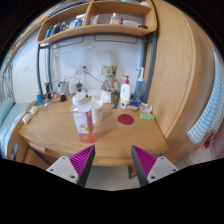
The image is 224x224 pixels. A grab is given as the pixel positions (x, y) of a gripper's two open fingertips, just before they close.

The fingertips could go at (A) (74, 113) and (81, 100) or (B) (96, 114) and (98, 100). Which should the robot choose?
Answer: A

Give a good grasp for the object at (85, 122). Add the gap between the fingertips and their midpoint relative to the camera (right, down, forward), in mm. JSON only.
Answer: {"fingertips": [[68, 106], [92, 105]], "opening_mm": 78, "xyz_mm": [-97, -18, 251]}

